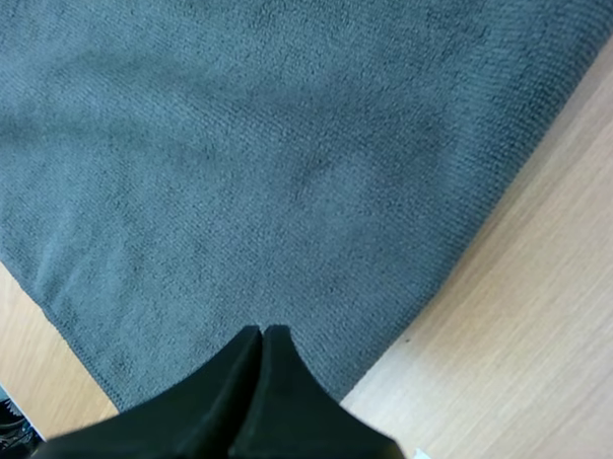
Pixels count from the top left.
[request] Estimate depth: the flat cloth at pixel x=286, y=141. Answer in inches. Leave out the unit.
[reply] 6.4
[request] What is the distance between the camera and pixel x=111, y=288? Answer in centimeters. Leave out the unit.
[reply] 20.1
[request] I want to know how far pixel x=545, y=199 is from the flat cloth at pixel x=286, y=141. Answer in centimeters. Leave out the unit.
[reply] 9.9
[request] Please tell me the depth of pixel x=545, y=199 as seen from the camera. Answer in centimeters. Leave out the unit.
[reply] 13.5
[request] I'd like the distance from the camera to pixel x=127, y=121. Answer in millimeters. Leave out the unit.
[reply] 191
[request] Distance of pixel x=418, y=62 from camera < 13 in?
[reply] Yep
